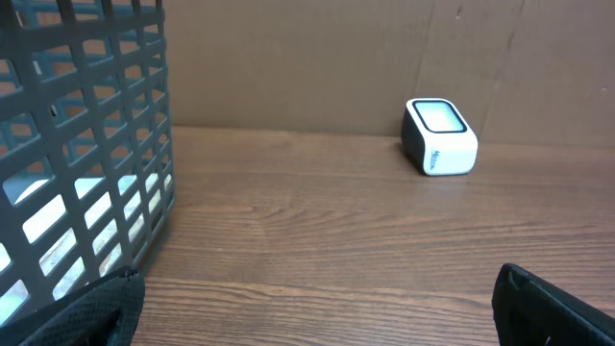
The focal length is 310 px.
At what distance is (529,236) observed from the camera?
0.377 m

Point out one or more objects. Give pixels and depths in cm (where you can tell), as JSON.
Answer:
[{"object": "basket wall", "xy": [86, 143]}, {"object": "scanner", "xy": [440, 137], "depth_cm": 47.0}]

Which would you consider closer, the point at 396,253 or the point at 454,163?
the point at 396,253

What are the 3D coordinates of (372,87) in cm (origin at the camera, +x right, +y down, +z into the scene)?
(11.8, -16.0, 57.9)

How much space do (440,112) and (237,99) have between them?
14.44 inches

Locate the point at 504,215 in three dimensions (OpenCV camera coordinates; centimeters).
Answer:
(25.9, 5.5, 41.1)

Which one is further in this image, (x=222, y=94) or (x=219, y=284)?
(x=222, y=94)

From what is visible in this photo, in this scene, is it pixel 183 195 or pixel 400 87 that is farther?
pixel 400 87

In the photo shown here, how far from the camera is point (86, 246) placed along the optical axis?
7.38 inches

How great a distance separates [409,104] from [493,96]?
186 millimetres

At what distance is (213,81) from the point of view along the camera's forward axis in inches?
23.03

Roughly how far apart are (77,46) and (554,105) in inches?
28.50

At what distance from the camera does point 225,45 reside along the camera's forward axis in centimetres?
55.3

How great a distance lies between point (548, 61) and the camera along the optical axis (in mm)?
544

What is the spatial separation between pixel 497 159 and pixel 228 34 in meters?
0.525

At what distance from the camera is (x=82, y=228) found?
18.2cm

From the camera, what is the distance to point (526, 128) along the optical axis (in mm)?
607

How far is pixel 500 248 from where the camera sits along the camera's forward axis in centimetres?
35.6
